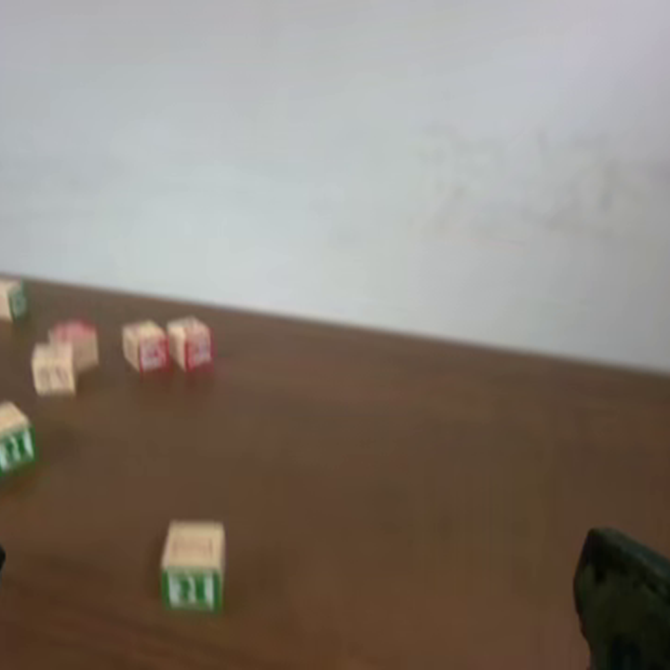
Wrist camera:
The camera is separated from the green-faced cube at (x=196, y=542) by 12.5 in.
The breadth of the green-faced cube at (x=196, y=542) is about 1.2 in.
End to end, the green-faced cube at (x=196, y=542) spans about 1.7 in.
